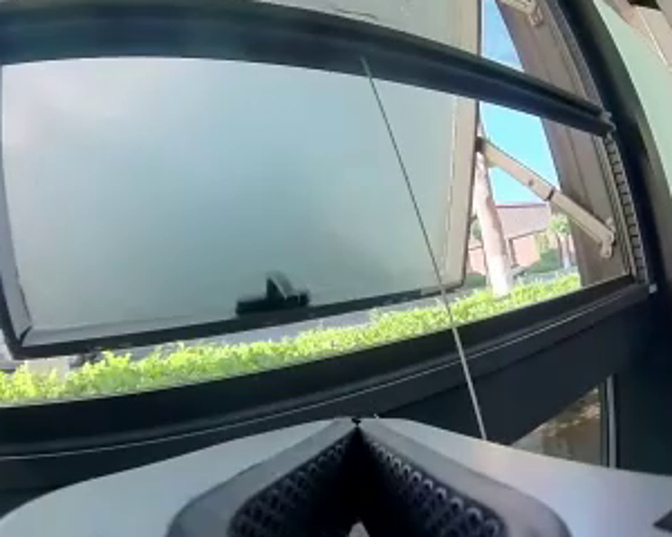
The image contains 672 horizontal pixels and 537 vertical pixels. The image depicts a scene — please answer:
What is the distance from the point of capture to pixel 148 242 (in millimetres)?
440

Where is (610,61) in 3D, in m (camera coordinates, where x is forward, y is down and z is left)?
(0.359, -0.302, -0.400)

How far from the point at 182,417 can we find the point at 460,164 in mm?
622

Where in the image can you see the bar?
(209,32)

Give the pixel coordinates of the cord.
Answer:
[453,330]

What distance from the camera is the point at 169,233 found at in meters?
0.449

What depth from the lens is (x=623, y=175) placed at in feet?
1.146

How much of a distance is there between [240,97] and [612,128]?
517 mm

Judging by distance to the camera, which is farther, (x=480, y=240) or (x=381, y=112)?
(x=480, y=240)

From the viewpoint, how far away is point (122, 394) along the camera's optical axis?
139mm

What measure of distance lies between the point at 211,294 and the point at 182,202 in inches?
5.57

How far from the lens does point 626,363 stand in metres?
0.317

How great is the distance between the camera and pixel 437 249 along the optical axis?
658 millimetres

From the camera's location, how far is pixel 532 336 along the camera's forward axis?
0.738 ft

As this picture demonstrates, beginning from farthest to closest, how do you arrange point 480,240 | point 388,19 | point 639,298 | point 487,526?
point 480,240, point 388,19, point 639,298, point 487,526

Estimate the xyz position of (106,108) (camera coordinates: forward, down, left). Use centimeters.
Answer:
(37.2, -20.9, 30.4)

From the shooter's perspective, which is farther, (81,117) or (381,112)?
(381,112)

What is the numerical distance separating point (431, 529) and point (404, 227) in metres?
0.571

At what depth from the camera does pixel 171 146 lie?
42.3 centimetres
